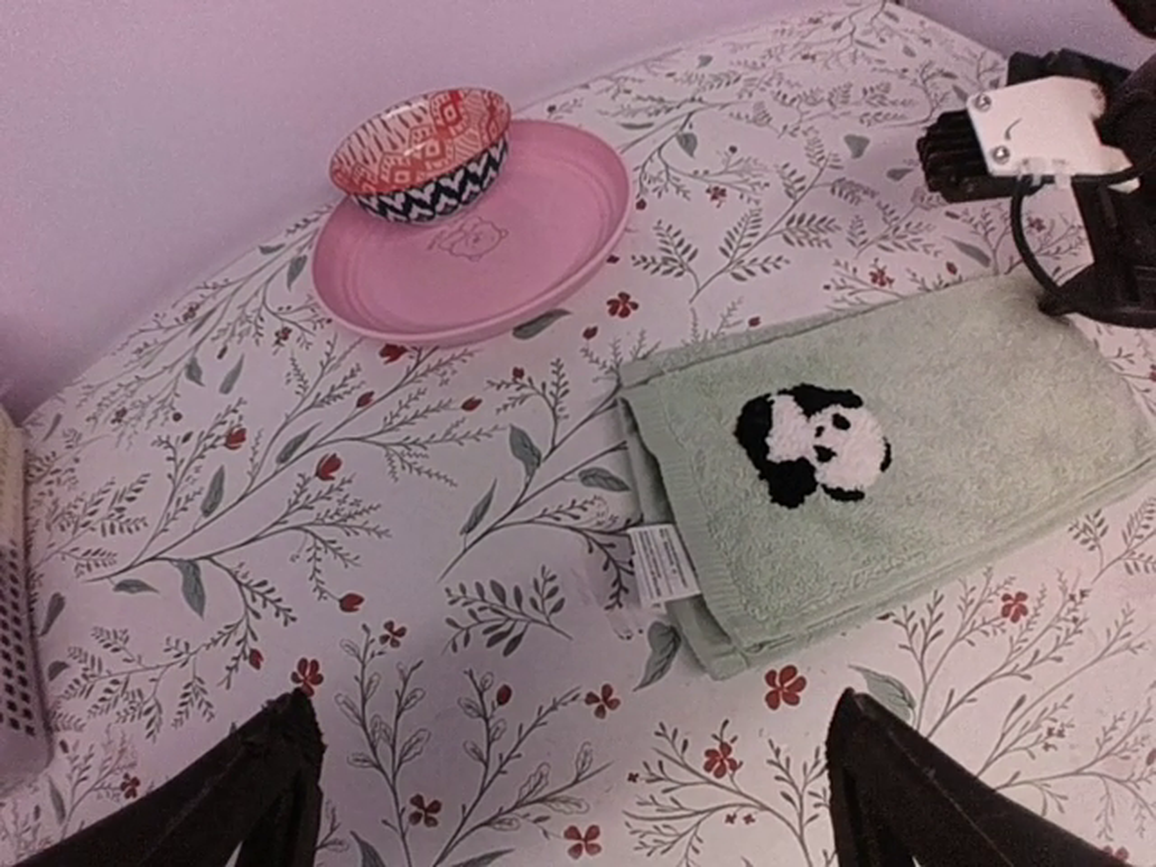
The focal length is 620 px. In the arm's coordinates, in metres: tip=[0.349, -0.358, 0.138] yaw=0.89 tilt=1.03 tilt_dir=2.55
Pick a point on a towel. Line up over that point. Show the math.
Towel: at (983, 423)
Going straight down, the gripper lands at: (626, 759)
Offset right in the image ≈ 0.172 m
Offset up in the image ≈ 0.126 m
Image right, in the arm's axes = (cos(yaw), sin(yaw)) = (cos(0.89), sin(0.89)) = (0.629, 0.777)
Image up, in the arm's axes = (-sin(yaw), cos(yaw)) = (-0.777, 0.629)
Move = offset right × image right + offset up × image up = 0.172 × (0.629, 0.777) + 0.126 × (-0.777, 0.629) = (0.010, 0.213) m
New position = tip + move = (0.349, -0.358) + (0.010, 0.213) = (0.359, -0.145) m
Length of the move = √(0.010² + 0.213²) = 0.213 m
Lined up to begin with (within 0.02 m)? 0.213 ≥ 0.02, so no
